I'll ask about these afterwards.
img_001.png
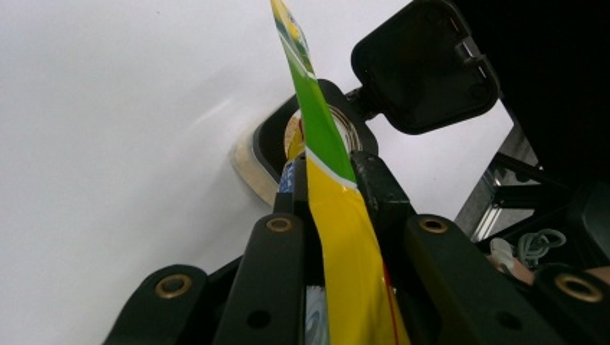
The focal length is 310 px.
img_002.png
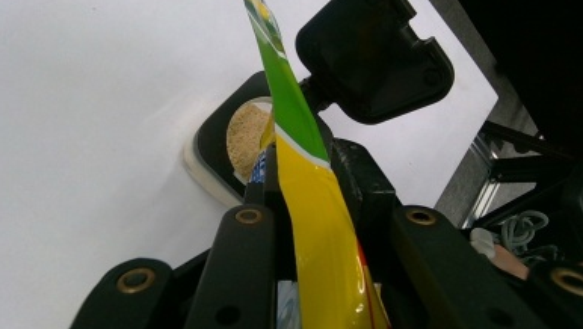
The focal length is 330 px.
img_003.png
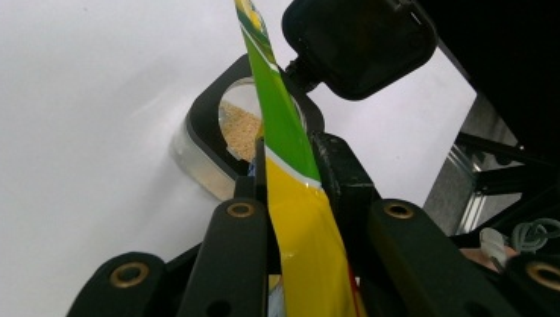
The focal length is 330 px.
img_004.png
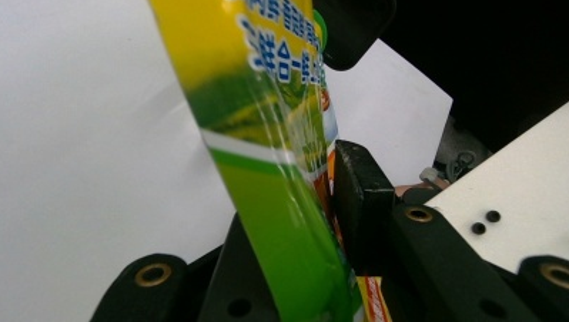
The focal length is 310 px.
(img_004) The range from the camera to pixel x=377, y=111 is 400 mm.
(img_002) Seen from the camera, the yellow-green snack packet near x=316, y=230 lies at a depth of 77 mm.
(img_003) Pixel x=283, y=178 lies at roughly 87 mm from the camera.
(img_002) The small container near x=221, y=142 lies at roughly 185 mm from the camera.
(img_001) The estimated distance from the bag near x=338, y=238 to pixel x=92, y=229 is 207 mm.
